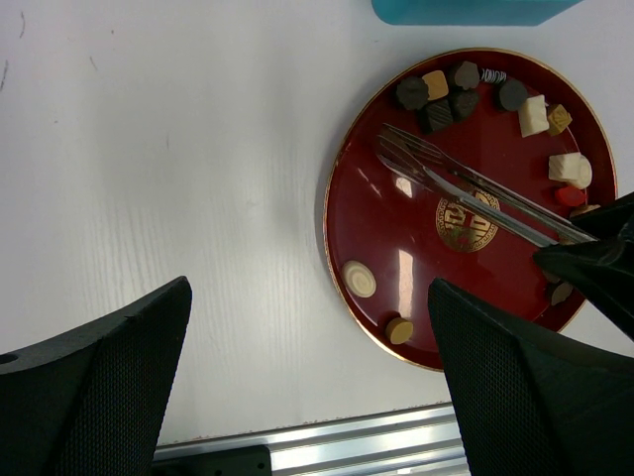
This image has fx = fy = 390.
Gripper shoves the gold emblem seen at (466,232) sideways, camera view: which way does it go, left or right? Return JSON.
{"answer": "right"}
Which thirds line could the gold emblem seen at (466,232) reach without crossing the centre of the frame: right or left? Return JSON.
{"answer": "right"}
